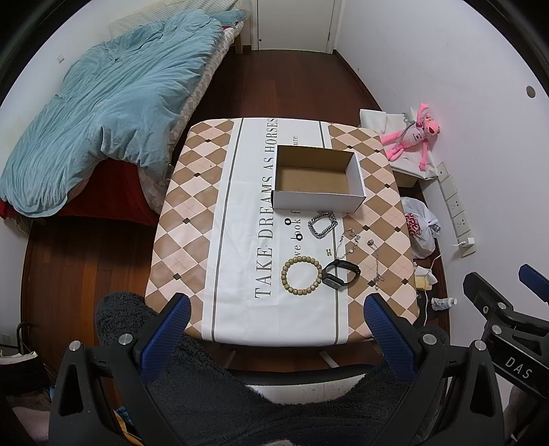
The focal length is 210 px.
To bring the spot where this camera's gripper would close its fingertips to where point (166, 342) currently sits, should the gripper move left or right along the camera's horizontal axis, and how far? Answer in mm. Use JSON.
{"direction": "left", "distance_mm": 49}

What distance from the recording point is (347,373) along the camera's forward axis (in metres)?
0.341

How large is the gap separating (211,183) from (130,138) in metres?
0.251

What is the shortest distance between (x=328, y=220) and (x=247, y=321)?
25.3 centimetres

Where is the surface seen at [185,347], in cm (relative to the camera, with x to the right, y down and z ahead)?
(-15.3, 19.4, 29.5)

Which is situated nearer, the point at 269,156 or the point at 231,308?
the point at 231,308

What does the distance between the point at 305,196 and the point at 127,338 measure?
351mm

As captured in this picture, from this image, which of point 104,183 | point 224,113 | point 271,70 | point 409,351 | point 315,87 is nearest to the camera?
point 409,351

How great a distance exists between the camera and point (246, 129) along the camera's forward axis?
1.713ft

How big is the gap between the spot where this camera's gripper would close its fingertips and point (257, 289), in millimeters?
250

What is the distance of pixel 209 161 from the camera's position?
0.476m

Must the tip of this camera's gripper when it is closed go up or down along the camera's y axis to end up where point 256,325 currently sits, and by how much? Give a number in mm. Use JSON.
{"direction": "down", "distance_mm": 127}

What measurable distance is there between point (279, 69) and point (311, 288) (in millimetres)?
1901

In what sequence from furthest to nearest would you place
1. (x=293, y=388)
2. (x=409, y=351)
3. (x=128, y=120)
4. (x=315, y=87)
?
(x=315, y=87)
(x=128, y=120)
(x=293, y=388)
(x=409, y=351)

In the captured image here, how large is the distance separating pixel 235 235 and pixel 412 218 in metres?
0.712

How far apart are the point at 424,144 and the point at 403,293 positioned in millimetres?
813

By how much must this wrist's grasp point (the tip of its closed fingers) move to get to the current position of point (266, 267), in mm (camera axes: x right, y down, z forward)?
(-17, 28, 255)

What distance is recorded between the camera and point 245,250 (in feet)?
1.300

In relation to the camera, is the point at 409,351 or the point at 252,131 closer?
the point at 409,351

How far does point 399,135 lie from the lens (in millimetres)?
834

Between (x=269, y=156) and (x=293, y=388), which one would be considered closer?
(x=293, y=388)

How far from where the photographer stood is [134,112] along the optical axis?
15.03 inches

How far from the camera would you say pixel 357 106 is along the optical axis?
4.201 feet

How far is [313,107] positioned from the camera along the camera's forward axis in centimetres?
123.2

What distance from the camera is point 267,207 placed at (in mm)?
432

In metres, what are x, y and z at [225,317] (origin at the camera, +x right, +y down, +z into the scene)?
(-0.089, 0.151, 0.348)

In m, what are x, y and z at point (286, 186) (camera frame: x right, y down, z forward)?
(0.023, -0.102, 0.451)
